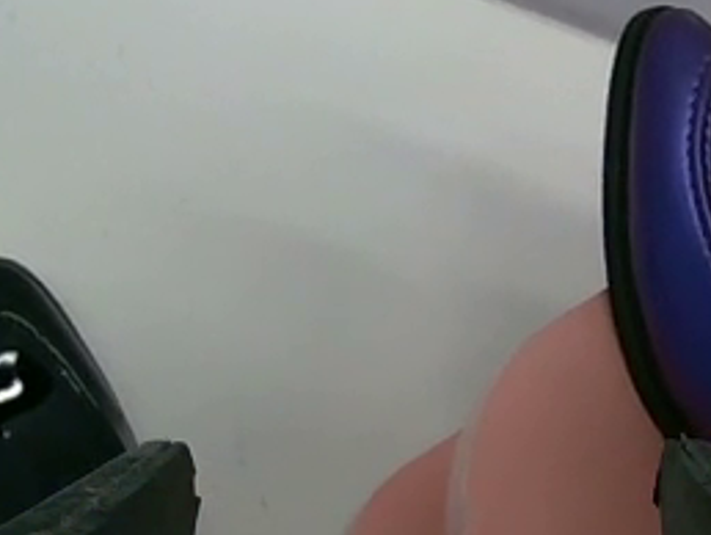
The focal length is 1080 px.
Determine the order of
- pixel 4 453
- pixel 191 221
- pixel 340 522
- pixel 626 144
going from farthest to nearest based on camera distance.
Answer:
pixel 191 221 > pixel 340 522 > pixel 4 453 > pixel 626 144

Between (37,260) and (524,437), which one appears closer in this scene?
(524,437)

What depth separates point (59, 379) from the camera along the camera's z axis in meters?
0.466

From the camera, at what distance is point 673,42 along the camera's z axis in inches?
14.81

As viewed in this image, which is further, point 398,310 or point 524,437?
point 398,310

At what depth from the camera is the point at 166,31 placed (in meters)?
0.610

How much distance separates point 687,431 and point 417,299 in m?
0.244

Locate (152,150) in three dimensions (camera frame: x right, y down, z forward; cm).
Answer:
(-10.3, -5.9, 57.5)

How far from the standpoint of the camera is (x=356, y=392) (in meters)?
0.546

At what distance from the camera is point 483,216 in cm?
61.8

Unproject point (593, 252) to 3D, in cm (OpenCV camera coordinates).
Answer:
(14.1, -0.9, 63.0)

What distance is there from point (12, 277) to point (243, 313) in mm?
114

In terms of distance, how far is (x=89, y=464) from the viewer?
454 millimetres

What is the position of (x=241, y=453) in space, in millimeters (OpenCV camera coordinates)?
(-54, 89, 516)

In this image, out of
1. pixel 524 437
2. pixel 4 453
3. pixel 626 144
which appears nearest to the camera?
pixel 524 437

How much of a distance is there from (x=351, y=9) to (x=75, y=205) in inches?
8.34

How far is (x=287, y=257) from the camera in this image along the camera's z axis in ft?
1.870

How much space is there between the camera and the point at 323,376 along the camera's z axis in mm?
546

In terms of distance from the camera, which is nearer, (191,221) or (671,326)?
(671,326)

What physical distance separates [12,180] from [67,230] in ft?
0.118

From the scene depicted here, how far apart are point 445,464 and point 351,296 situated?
11.0 cm

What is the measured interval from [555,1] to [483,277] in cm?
21.1

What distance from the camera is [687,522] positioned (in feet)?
0.429
